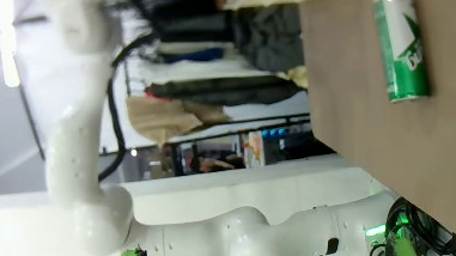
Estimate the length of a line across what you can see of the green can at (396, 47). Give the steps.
Real size ≈ 5.1 cm
Edge pixels: (380, 50), (422, 43)
Size in pixels = sqrt((422 - 380)^2 + (50 - 43)^2) = 43 px
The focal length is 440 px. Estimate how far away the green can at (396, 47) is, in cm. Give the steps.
Depth = focal length * real size / size in pixels = 440 * 5.1 / 43 = 52.2 cm
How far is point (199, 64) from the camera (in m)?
1.822
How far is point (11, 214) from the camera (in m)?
1.499
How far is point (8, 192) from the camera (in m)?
2.197
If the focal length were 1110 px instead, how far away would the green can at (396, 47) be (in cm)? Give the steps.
Depth = focal length * real size / size in pixels = 1110 * 5.1 / 43 = 131.7 cm
